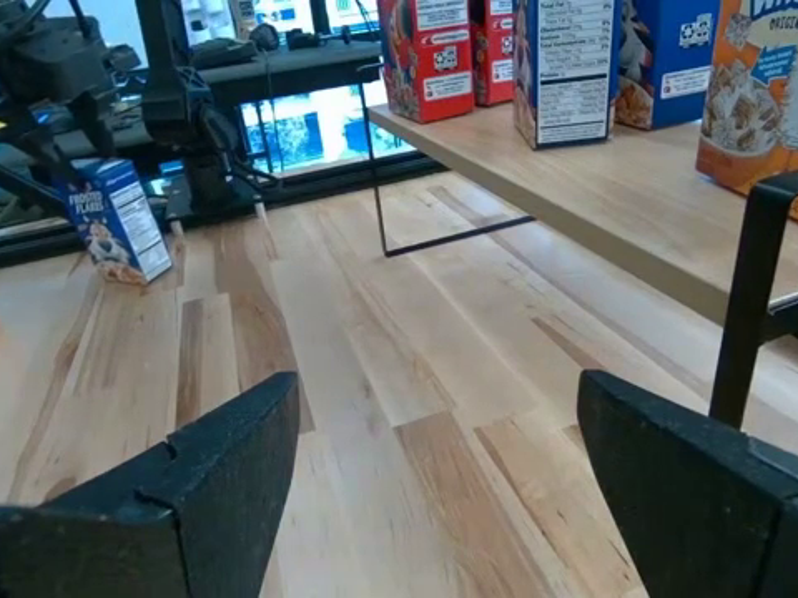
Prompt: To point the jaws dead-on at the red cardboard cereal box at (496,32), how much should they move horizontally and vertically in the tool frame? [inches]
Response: right 2.4 inches, up 3.9 inches

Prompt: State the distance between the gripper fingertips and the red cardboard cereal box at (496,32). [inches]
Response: roughly 13.9 inches

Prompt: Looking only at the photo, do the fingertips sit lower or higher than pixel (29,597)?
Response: higher

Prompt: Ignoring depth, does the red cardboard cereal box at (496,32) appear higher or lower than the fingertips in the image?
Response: higher

